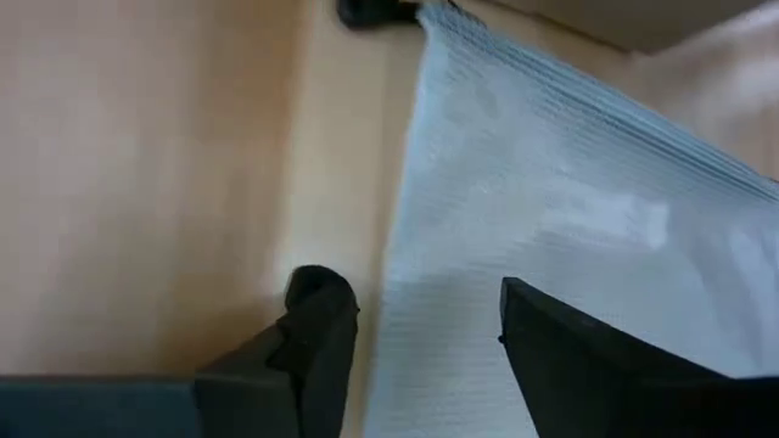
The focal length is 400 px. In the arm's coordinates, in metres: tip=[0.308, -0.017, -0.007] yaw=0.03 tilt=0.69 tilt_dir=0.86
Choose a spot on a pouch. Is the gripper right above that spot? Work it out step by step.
Pouch: at (488, 268)
Where the gripper would land: (420, 290)
Offset right in the image ≈ 0.027 m
Offset up in the image ≈ 0.007 m
Image right, in the arm's axes = (cos(yaw), sin(yaw)) = (cos(0.03), sin(0.03)) = (1.000, 0.030)
Image up, in the arm's axes = (-sin(yaw), cos(yaw)) = (-0.030, 1.000)
Move = offset right × image right + offset up × image up = 0.027 × (1.000, 0.030) + 0.007 × (-0.030, 1.000) = (0.027, 0.008) m
Target = tip + move = (0.308, -0.017) + (0.027, 0.008) = (0.335, -0.009) m
Length of the move = √(0.027² + 0.008²) = 0.028 m
Lined up (within 0.02 m)? 0.028 ≥ 0.02, so no
